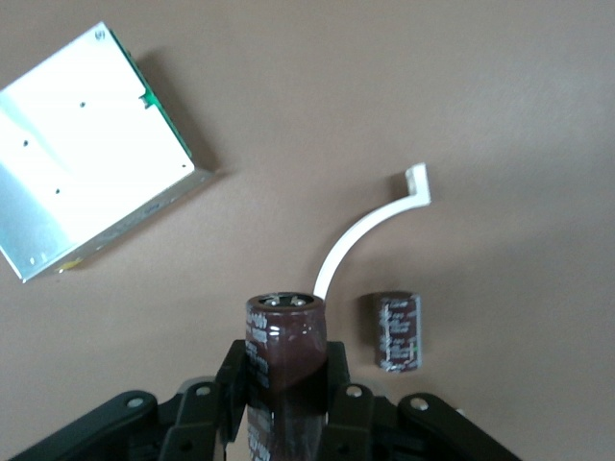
How wide does the hand have to open to take the dark brown capacitor at [398, 307], in cm? -> around 2.6 centimetres
The dark brown capacitor at [398, 307] — depth, in cm? -> around 22.9 centimetres
Estimate the actual length of the dark brown capacitor at [398, 307]. Measure in cm. -> around 5.0 centimetres
